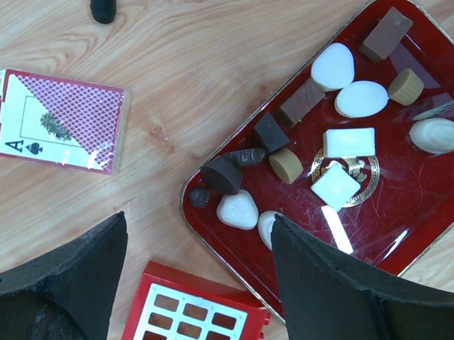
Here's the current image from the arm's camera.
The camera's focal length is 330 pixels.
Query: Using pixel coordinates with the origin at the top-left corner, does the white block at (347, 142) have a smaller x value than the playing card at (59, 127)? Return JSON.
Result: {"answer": "no"}
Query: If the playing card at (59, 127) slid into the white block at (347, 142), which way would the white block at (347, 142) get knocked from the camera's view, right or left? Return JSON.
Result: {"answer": "right"}
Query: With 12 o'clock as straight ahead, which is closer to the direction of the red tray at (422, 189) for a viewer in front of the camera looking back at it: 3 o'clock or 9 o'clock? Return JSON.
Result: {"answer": "9 o'clock"}
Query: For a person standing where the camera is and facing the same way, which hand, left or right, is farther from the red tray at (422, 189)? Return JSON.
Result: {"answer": "left"}
